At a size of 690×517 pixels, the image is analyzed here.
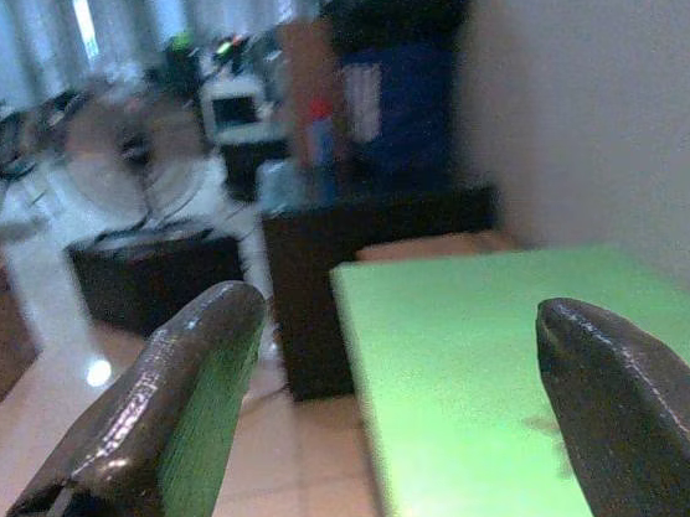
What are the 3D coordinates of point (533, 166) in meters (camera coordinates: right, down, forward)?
(0.336, -0.163, 0.893)

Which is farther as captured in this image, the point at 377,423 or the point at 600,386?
the point at 377,423

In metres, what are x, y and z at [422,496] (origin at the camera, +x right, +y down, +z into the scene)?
(0.057, 0.175, 0.362)

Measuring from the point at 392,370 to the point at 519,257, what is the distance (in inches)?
13.34

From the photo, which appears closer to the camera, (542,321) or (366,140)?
(542,321)

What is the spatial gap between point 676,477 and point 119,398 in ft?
0.234

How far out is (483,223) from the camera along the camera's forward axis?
1053 millimetres

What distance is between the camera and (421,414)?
438 mm

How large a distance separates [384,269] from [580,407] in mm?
653

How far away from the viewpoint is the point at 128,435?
0.061 metres

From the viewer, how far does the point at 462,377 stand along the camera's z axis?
47.8 centimetres

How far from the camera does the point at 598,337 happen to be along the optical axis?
0.080 meters

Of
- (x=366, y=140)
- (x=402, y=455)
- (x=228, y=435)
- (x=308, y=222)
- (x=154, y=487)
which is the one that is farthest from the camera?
(x=366, y=140)

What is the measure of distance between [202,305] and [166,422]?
28mm

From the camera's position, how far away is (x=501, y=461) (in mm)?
383

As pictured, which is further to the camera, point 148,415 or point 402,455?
point 402,455

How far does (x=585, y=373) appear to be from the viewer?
0.270ft

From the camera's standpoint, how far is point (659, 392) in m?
0.066

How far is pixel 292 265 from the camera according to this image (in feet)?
3.331

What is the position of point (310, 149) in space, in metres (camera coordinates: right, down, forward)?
(-0.085, -0.274, 1.281)

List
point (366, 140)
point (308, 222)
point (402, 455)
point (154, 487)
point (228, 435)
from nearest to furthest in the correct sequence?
point (154, 487) → point (228, 435) → point (402, 455) → point (308, 222) → point (366, 140)

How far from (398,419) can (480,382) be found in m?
0.091

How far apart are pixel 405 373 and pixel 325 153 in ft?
2.892
